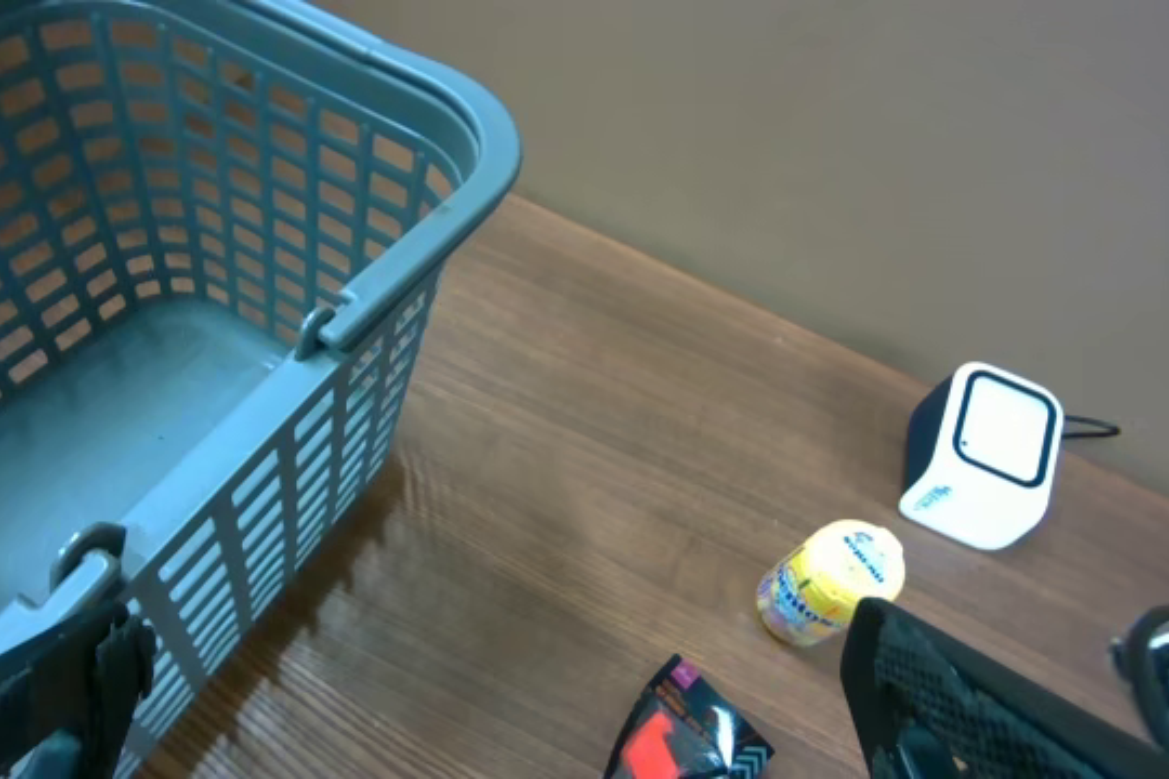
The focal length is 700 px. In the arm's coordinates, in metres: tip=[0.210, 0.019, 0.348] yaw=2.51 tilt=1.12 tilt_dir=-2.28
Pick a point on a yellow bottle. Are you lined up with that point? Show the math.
Yellow bottle: pixel (843, 570)
Where the gripper would land if lowered straight down: below the picture
Gap right in the picture ≈ 0.266 m
Gap up in the picture ≈ 0.146 m
Picture right, in the arm's axes = (cos(yaw), sin(yaw)) = (cos(2.51), sin(2.51)) = (-0.807, 0.590)
Picture up, in the arm's axes = (-sin(yaw), cos(yaw)) = (-0.590, -0.807)
Move = gap right × picture right + gap up × picture up = 0.266 × (-0.807, 0.590) + 0.146 × (-0.590, -0.807) = (-0.301, 0.039) m
New position = tip + move = (0.210, 0.019) + (-0.301, 0.039) = (-0.091, 0.058) m
Length of the move = √((-0.301)² + 0.039²) = 0.304 m
Lined up (within 0.02 m)? 0.304 ≥ 0.02, so no
